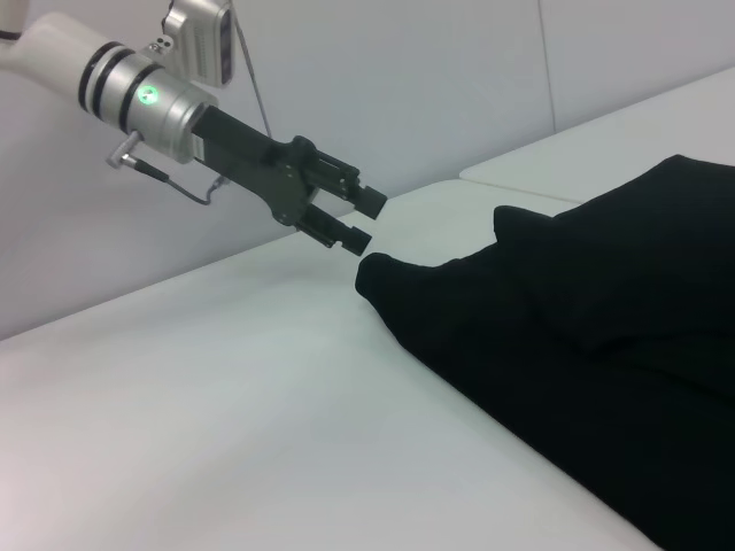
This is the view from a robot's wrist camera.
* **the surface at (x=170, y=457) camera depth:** 42.6 centimeters
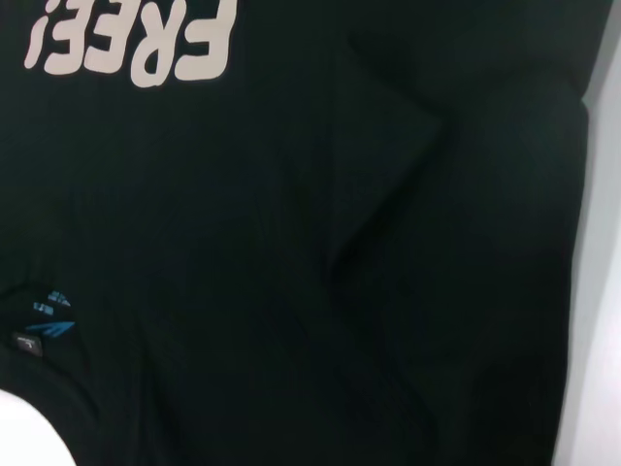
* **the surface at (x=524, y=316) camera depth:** 19.6 centimeters
